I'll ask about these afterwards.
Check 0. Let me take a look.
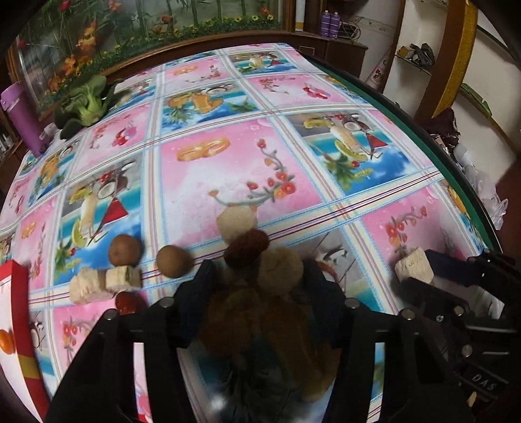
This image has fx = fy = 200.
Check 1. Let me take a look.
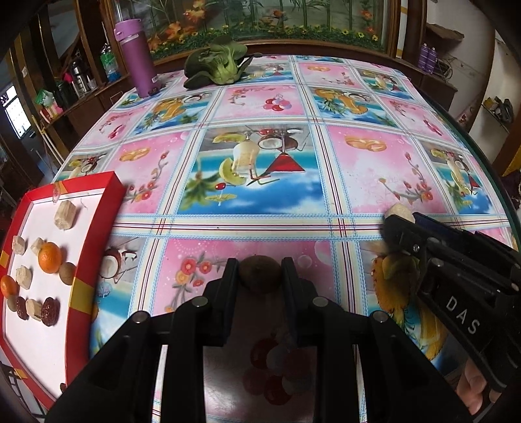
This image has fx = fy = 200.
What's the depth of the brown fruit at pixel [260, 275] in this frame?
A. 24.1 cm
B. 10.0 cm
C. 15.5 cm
B.
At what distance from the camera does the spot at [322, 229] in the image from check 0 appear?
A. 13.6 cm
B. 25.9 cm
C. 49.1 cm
A.
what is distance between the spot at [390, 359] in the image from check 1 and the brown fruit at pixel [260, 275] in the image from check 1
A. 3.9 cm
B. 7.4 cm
B.
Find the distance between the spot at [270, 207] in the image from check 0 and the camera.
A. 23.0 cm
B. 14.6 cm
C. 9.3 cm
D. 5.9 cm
B.
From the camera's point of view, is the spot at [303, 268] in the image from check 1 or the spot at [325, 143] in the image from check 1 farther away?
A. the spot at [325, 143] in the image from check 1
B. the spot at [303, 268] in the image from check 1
A.
